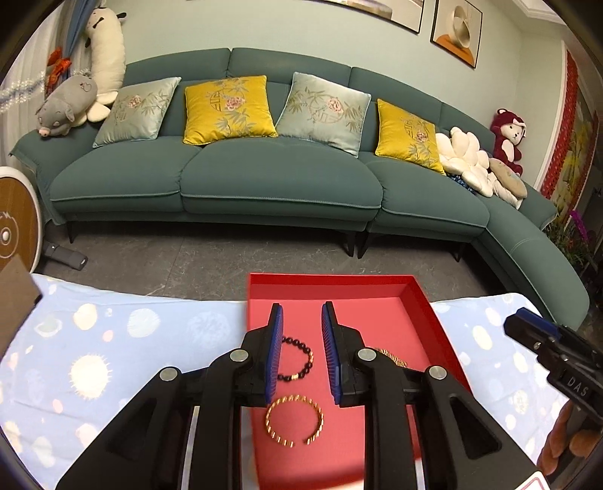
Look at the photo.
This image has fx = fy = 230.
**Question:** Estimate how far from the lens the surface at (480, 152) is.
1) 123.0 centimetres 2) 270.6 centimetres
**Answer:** 1

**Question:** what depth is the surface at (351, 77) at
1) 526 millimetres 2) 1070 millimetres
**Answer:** 2

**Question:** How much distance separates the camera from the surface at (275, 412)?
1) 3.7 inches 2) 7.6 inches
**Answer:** 2

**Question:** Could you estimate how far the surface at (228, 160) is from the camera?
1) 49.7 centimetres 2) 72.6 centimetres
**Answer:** 2

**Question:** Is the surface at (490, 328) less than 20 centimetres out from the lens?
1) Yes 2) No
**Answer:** 2

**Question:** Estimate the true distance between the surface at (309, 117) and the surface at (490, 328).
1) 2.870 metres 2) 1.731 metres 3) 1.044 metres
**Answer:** 3

